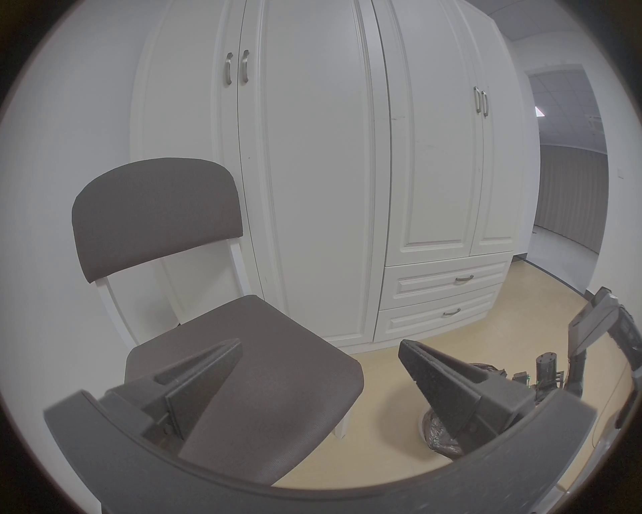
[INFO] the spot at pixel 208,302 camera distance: 0.53 m
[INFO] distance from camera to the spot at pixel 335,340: 0.66 m
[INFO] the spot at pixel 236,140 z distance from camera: 0.36 m
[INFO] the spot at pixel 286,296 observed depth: 0.56 m
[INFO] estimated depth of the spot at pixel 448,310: 0.67 m
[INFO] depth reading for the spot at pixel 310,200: 0.45 m
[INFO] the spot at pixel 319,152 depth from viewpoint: 0.40 m
